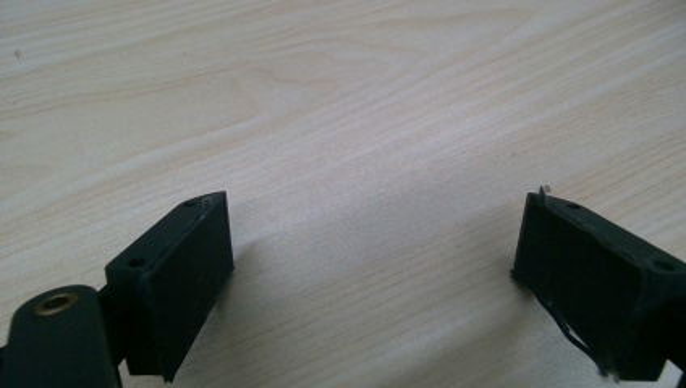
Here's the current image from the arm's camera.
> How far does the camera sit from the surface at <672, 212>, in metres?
Around 0.109 metres.
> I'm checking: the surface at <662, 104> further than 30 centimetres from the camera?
no
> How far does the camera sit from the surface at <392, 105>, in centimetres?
About 13.0 centimetres.
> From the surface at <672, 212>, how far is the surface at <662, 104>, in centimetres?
Around 4.7 centimetres, point to point.
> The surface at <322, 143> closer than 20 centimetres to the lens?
yes
